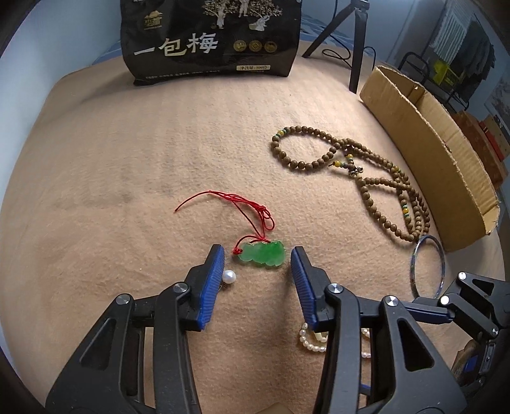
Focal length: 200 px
(1) The dark snack bag or the green jade pendant, which one's closer?
Solution: The green jade pendant.
(2) Report the point-to-point distance between the dark snack bag near (192, 51) and the green jade pendant near (264, 253).
Solution: 25.1 cm.
(3) I'd like the real length of the green jade pendant, please.
Solution: 2.9 cm.
